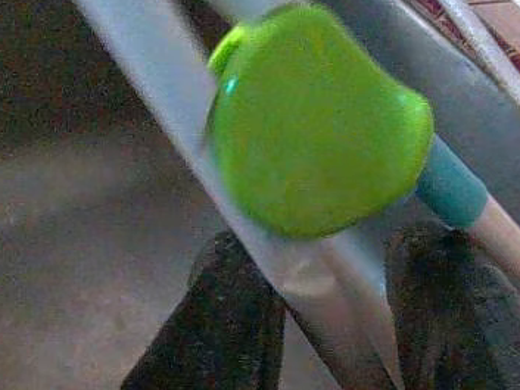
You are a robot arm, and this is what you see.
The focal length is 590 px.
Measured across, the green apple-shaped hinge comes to 27 mm.
